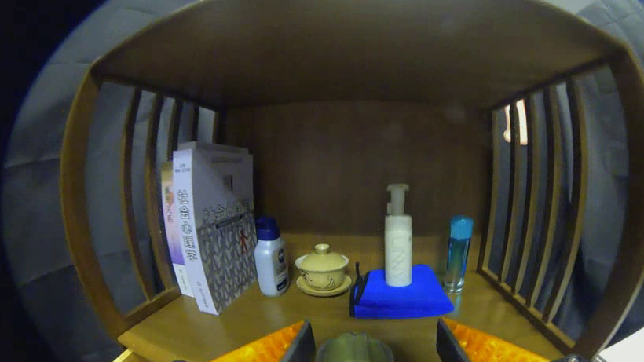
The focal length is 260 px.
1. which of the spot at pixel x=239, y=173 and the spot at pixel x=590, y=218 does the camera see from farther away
the spot at pixel x=590, y=218
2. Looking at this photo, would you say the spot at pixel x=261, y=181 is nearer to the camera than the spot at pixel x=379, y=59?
no
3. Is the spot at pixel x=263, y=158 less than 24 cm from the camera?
no
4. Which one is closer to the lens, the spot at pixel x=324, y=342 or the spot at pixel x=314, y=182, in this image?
the spot at pixel x=324, y=342
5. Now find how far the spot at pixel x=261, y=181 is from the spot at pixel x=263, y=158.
around 4.9 cm
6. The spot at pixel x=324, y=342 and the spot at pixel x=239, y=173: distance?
around 29.8 cm
